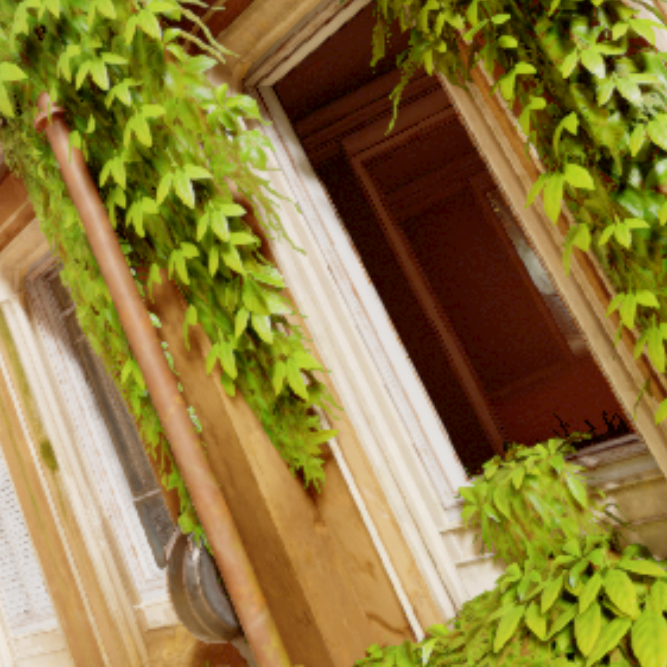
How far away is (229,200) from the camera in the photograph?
3.93 metres

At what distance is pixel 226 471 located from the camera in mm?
4342

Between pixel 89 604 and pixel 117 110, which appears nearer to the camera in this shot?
pixel 117 110

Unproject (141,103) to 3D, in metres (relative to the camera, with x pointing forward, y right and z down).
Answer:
(3.93, -1.06, -1.26)

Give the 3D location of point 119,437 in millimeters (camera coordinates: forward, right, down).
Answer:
(6198, -1745, 808)

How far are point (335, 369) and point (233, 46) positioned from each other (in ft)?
6.41

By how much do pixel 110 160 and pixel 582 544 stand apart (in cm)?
305

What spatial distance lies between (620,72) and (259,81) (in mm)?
2208

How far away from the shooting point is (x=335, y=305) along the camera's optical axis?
173 inches

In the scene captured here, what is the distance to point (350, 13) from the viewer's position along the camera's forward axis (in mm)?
4077

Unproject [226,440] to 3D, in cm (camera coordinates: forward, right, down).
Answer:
(429, -61, 56)

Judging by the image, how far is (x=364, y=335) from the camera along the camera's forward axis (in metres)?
4.34

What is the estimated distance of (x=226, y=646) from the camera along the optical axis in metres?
4.66

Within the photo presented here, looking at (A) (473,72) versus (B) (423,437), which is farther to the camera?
(B) (423,437)

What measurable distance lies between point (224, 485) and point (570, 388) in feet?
23.6

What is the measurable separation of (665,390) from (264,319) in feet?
6.01

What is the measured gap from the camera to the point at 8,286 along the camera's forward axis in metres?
6.21

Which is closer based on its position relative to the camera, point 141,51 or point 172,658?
point 141,51

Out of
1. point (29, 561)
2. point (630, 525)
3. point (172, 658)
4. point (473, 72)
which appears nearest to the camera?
point (473, 72)

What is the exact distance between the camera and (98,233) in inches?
165

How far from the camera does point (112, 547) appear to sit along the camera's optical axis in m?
6.20

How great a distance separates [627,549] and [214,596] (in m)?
2.03

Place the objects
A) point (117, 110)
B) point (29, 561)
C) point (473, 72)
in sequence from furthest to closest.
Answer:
1. point (29, 561)
2. point (117, 110)
3. point (473, 72)
